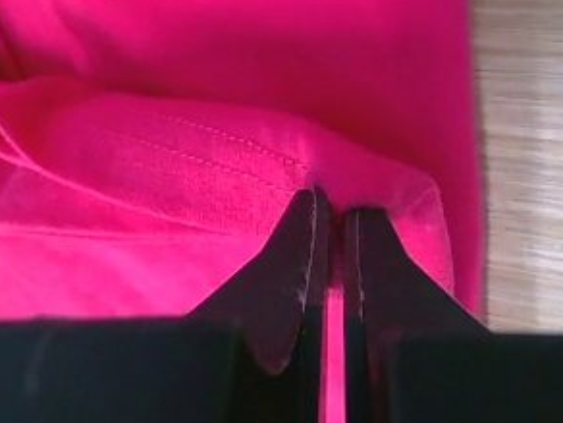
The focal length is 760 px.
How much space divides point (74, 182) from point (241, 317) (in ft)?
0.335

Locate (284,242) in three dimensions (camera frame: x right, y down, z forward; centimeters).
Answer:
(0.1, 0.4, 11.0)

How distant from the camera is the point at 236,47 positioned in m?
0.175

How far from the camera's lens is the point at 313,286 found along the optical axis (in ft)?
0.311

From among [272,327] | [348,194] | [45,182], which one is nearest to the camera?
[272,327]

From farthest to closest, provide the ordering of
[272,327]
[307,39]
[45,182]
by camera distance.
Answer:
[45,182], [307,39], [272,327]

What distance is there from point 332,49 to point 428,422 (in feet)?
0.450

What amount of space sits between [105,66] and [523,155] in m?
0.108

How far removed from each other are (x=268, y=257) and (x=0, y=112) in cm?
10.9

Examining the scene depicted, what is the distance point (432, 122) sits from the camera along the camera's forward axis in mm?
165

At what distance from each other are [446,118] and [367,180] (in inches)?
1.21

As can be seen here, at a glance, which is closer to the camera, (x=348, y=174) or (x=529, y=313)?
(x=348, y=174)

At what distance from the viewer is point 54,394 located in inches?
1.39

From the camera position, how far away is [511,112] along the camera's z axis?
160mm

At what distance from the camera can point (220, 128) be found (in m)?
0.164

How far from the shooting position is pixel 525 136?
0.534 feet

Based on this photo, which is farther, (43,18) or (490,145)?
(43,18)

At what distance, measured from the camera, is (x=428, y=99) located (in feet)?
0.529

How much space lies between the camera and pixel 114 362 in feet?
0.118

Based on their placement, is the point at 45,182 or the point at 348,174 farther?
the point at 45,182

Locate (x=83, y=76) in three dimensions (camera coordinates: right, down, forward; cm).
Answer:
(-5.2, -3.6, 20.3)

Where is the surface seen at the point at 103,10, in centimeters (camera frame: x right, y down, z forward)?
(-4.4, -4.9, 18.4)

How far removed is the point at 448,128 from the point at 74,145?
0.086m
